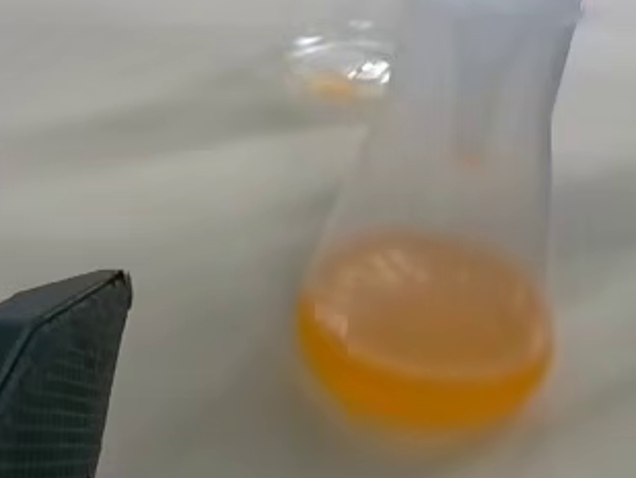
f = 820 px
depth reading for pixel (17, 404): 3 inches
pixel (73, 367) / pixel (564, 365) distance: 7 inches
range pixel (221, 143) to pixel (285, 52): 4 inches
